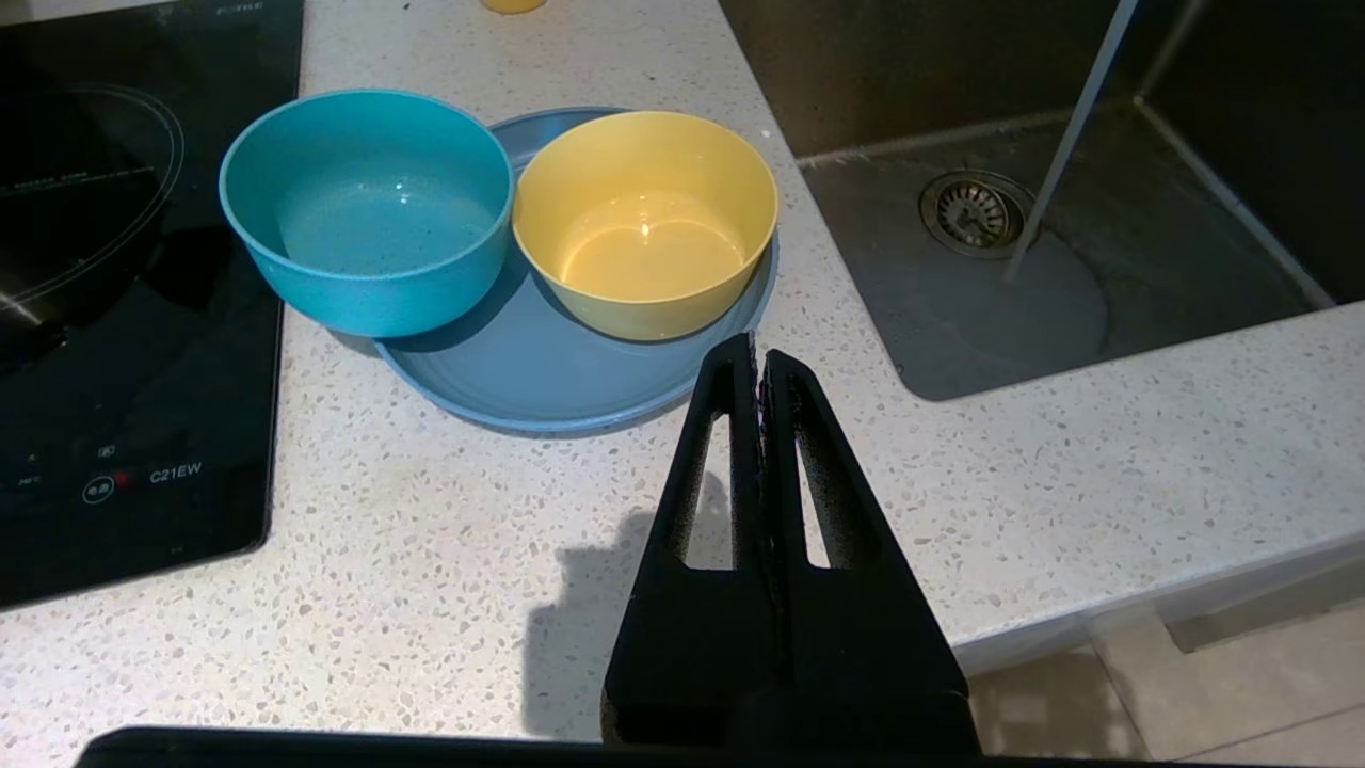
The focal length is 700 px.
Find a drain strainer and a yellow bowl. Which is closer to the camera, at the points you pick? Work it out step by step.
Drain strainer: at (974, 201), depth ≈ 66.3 cm
Yellow bowl: at (646, 190), depth ≈ 36.2 cm
Depths: 36.2 < 66.3
Closer to the camera: yellow bowl
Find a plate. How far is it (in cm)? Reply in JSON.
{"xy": [518, 369], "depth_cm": 32.1}
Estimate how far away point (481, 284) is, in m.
0.297
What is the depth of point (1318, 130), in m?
0.579
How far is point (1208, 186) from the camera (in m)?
0.668
